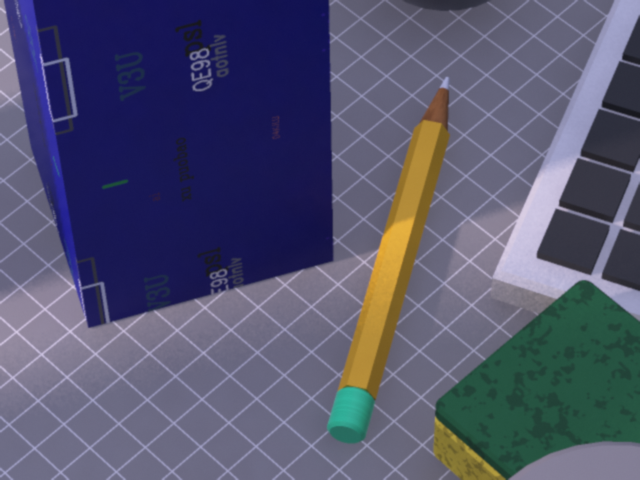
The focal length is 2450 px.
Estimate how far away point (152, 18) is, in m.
0.589
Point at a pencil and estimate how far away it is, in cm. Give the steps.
Location: (391, 274)
Edge pixels: (377, 254), (413, 265)
Apparent span = sqrt((413 - 377)^2 + (265 - 254)^2) = 38 px
Actual span ≈ 1.1 cm
Depth = focal length * actual span / apparent span = 2450 * 1.1 / 38 = 70.9 cm
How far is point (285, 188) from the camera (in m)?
0.662
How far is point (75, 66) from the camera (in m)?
0.594
